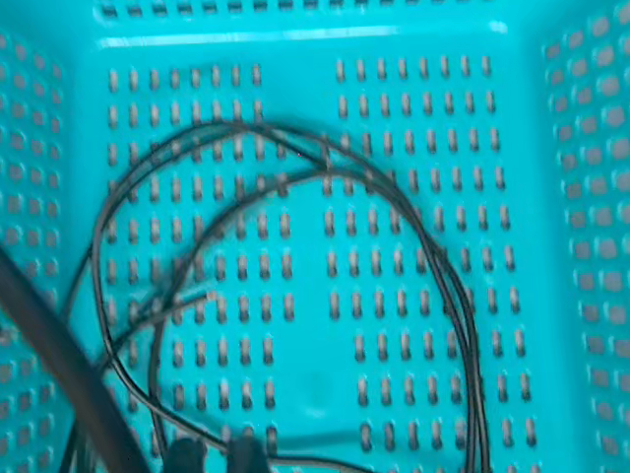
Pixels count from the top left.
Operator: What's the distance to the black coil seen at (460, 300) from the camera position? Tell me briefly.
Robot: About 282 millimetres.
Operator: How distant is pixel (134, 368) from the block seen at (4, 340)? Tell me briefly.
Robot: This photo doesn't show any block.
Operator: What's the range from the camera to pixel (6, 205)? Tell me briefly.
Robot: The camera is 223 millimetres from pixel (6, 205).
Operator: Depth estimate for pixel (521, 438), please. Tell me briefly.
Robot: Estimated at 286 millimetres.
